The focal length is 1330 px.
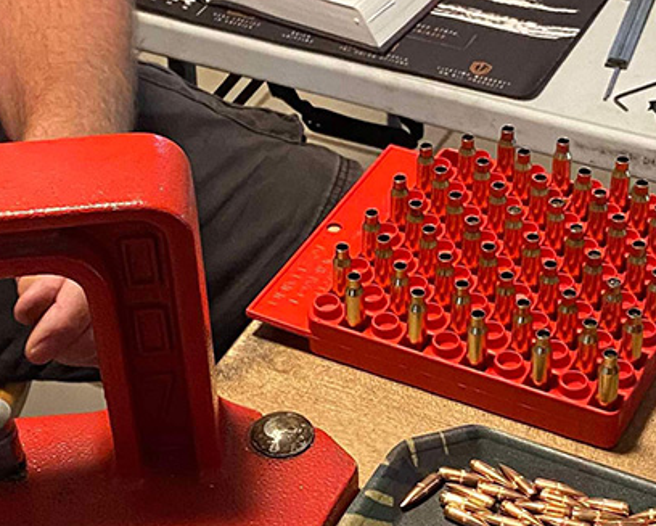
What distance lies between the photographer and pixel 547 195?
2.84ft

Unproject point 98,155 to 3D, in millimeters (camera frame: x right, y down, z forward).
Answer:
(-111, -52, 649)

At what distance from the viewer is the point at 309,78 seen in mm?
1223

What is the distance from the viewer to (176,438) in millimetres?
746

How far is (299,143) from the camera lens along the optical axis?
127cm

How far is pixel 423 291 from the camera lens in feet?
2.69

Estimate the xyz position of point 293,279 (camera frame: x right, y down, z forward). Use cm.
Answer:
(-2, 1, 88)

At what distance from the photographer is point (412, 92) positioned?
1174mm

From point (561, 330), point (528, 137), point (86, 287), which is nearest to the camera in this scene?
point (86, 287)

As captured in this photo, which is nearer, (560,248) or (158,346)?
(158,346)

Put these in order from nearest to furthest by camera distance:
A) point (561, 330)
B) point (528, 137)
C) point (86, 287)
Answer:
point (86, 287) → point (561, 330) → point (528, 137)

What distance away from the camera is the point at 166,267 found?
2.19ft

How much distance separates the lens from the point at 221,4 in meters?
1.28

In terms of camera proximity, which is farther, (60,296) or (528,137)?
(528,137)

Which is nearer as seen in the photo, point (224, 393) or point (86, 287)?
point (86, 287)

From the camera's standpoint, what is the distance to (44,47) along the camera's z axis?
1.14m

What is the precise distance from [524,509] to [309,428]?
0.13 m

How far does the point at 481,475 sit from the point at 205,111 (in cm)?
63

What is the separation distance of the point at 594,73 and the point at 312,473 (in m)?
0.58

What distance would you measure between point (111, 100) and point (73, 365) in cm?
24

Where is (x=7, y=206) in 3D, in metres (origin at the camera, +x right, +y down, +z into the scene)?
(-0.15, -0.03, 0.61)

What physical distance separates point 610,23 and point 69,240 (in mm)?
740

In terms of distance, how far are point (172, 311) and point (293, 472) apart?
0.40ft
